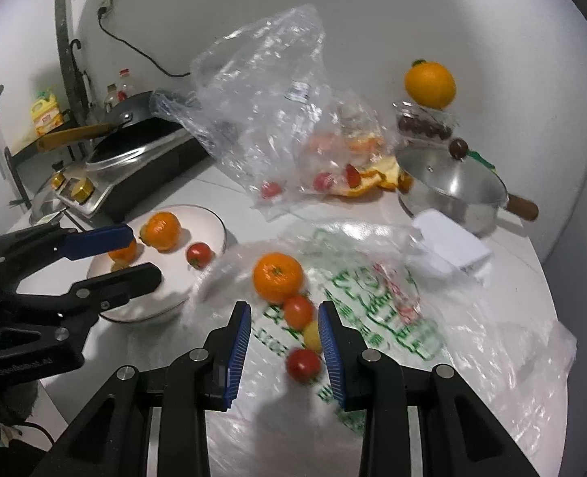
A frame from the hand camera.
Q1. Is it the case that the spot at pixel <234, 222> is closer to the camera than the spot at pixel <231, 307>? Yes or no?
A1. No

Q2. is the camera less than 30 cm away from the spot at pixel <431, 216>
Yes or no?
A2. Yes

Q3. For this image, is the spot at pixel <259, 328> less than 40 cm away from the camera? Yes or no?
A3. Yes

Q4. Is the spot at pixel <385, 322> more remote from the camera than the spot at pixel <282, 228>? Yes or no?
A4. No

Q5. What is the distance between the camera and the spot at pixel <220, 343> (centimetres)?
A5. About 8.1 cm

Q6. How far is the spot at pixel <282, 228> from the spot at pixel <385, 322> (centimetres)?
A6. About 16.4 cm

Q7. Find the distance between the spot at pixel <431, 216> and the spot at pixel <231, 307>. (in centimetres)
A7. About 19.0 cm

